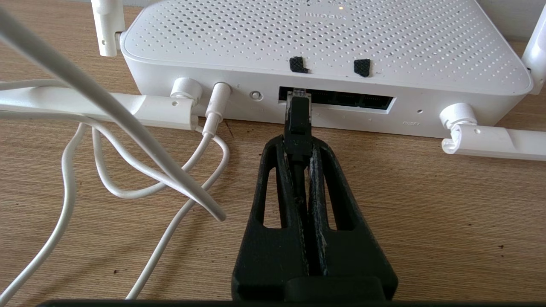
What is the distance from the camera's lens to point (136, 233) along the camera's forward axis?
0.368ft

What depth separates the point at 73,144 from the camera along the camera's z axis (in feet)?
0.394

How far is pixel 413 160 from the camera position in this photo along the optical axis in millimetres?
136

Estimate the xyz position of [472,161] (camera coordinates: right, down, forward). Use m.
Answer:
(0.100, 0.003, 0.139)

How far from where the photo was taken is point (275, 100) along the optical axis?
0.133 m

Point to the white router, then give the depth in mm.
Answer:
(324, 39), 135 mm

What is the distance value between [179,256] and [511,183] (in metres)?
0.154

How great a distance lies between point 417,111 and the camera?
13.2 cm

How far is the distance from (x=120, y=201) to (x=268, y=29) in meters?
0.104

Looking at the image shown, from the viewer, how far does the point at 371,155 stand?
0.449ft

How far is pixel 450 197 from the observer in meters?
0.126

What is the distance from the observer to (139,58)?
124 millimetres

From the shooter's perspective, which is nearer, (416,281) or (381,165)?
(416,281)

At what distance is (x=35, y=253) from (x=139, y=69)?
0.277ft

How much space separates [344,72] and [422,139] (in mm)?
59

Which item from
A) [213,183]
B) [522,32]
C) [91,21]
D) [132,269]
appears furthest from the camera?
[522,32]

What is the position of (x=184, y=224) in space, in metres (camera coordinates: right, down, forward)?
(-0.036, 0.028, 0.115)

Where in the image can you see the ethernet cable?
(297, 123)

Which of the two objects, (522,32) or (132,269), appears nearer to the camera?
(132,269)
